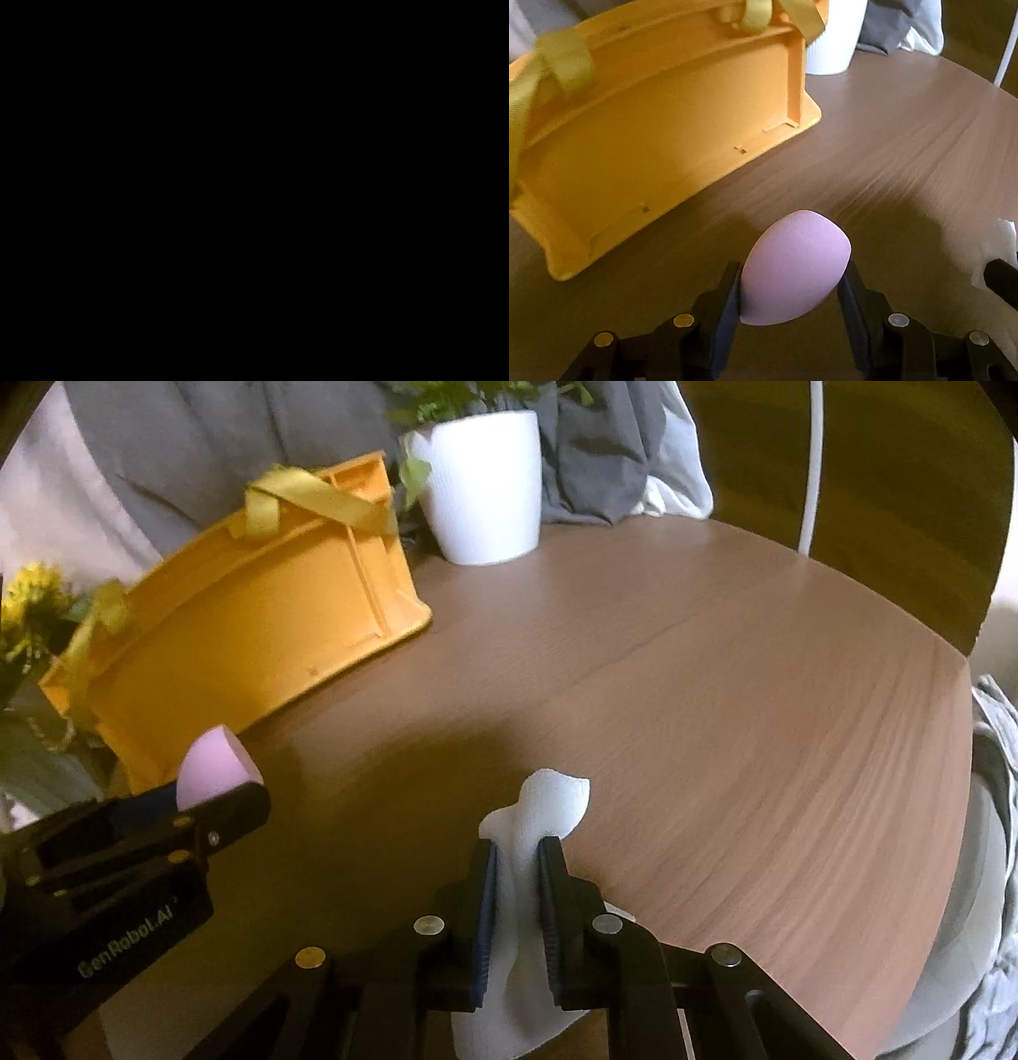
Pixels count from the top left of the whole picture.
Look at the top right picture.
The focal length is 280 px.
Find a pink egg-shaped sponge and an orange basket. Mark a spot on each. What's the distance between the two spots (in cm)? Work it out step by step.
Pink egg-shaped sponge: at (794, 266), depth: about 9.8 cm
Orange basket: at (635, 126), depth: about 14.7 cm
Offset in the image plane: about 11.7 cm
Depth offset = 14.7 - 9.8 = 4.9 cm
Straight-line distance = sqrt(offset in the image plane^2 + depth offset^2) = sqrt(11.7^2 + 4.9^2) = 12.7 cm
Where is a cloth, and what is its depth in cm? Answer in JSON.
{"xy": [998, 243], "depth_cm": 13.7}
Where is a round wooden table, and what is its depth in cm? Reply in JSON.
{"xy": [929, 144], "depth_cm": 27.1}
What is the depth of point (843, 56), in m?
0.354
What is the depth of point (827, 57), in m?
0.343
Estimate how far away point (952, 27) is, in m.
0.418
